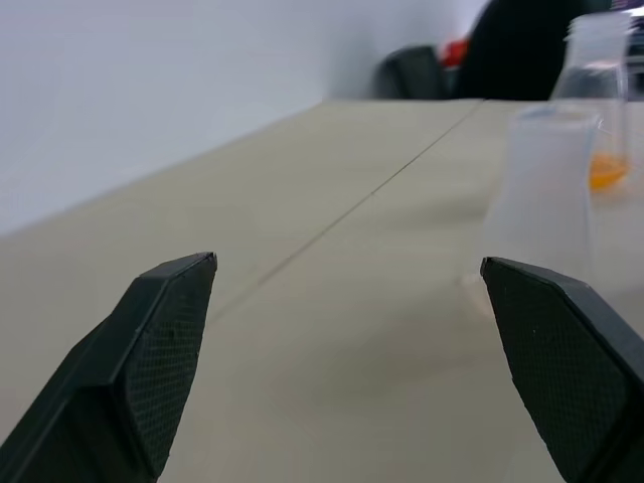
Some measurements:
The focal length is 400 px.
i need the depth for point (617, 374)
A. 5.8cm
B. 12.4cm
A
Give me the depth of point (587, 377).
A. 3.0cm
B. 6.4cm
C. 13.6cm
B
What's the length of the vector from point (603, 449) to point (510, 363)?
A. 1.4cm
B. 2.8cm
B
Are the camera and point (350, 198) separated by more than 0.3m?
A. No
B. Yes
B
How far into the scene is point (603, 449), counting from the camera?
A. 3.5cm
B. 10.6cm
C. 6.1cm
C
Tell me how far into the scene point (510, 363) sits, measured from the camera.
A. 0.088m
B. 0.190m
A
